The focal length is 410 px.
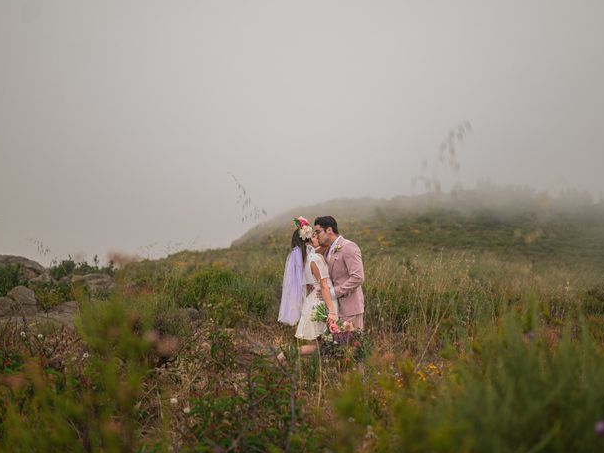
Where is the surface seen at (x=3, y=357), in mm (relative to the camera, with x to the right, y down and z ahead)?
(-2693, 1187, 3751)

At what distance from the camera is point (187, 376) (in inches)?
130

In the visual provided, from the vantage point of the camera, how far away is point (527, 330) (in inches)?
80.4

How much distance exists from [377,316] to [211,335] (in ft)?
11.3

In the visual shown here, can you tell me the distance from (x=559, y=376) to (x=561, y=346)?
0.11 metres

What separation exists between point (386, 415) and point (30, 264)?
47.0 ft

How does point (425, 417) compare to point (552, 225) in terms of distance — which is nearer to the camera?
point (425, 417)

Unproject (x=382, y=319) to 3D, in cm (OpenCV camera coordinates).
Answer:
(104, 120, 529)

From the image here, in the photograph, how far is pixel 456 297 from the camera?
651 centimetres

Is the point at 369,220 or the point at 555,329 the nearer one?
the point at 555,329

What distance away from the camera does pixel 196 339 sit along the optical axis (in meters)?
4.43

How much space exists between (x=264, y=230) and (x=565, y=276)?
26722 millimetres

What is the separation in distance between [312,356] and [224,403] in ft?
6.56

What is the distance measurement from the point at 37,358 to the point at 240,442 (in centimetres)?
251

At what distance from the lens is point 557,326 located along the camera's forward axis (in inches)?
179

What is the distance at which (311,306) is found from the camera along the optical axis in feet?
16.8

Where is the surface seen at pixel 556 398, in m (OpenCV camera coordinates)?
(0.85, 0.58, 1.37)

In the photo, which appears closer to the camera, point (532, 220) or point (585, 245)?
point (585, 245)

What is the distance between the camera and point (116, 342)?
3594mm

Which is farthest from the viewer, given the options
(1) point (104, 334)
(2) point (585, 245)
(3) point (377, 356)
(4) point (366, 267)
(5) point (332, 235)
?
(2) point (585, 245)

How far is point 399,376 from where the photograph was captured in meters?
3.50

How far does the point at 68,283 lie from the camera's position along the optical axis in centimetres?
903

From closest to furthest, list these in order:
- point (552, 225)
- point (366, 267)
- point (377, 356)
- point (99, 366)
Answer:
point (99, 366), point (377, 356), point (366, 267), point (552, 225)
